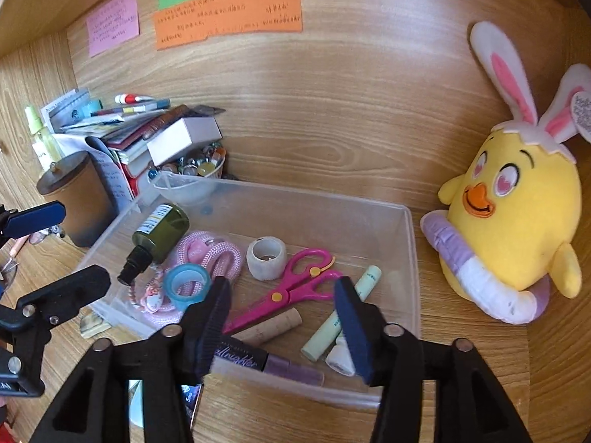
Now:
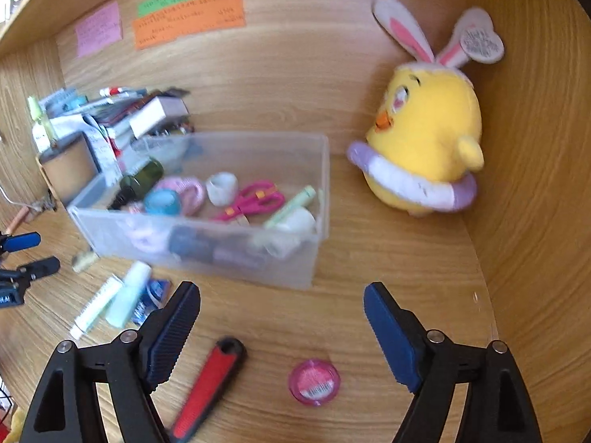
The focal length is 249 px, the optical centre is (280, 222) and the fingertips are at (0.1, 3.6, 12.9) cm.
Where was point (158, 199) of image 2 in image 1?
[183, 277]
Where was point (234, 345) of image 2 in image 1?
out of view
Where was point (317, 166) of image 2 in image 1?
[390, 243]
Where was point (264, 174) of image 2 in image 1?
[319, 239]
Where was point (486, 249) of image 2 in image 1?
[540, 349]
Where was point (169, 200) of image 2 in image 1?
[197, 280]
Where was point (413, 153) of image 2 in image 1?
[509, 258]
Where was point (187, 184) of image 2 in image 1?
[221, 250]
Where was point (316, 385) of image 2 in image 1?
out of view
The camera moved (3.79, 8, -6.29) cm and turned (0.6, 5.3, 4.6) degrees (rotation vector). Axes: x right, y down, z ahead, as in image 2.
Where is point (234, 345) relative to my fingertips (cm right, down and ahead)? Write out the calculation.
Same point in image 1: out of view, so can't triangulate
Estimated depth ≈ 16.3 cm
Right of the camera ≈ -3.3 cm
Down from the camera ≈ 9.0 cm
From the fingertips = (right, down, depth) − fingertips = (-3.3, 9.0, 16.3) − (0.1, 3.6, 12.9) = (-3.4, 5.4, 3.4) cm
If I closed now, would that point be between the fingertips? no
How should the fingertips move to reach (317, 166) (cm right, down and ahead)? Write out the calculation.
Same point in image 1: (390, 243)
Lens distortion: small
Corrected for the turn = (390, 243) rotated by (-0.6, -5.3, -4.6) degrees = (365, 237)
Shift in y = 237 − 166 = 71 px
Pixels from centre = 237 − 222 = 15 px
Depth = (focal length × move down − pixels from centre × move ahead) / shift = (249 × 8 − 15 × (-6.29)) / 71 = (1992 − (-94.35)) / 71 = 2086.35 / 71 = 29.4 cm
Right of the camera ≈ 4.5 cm
Down from the camera ≈ -6.8 cm
From the fingertips = (right, down, depth) − fingertips = (4.5, -6.8, 29.4) − (0.1, 3.6, 12.9) = (4.4, -10.4, 16.5) cm
If I closed now, would that point be between the fingertips? no
